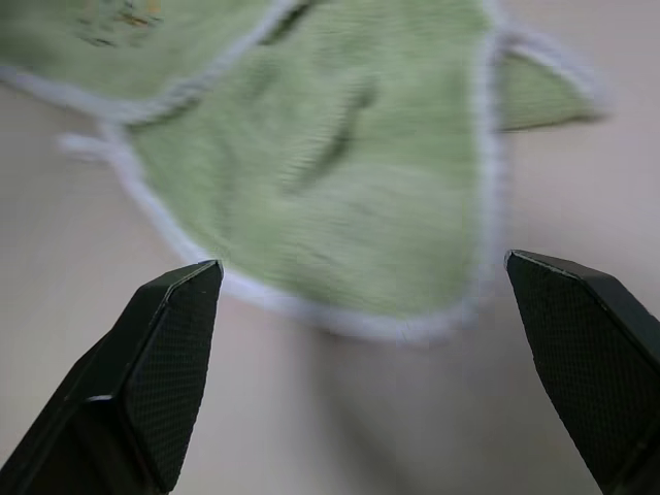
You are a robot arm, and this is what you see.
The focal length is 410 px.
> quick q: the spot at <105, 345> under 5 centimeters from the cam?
No
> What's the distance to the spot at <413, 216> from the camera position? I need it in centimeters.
It's roughly 15.4 centimeters from the lens.
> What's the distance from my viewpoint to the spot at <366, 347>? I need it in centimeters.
13.4 centimeters from the camera.
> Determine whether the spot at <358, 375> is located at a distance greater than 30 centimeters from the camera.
No
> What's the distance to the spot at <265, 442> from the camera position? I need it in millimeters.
Somewhere near 119 millimeters.
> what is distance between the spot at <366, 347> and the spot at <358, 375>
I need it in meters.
My estimate is 0.010 meters.
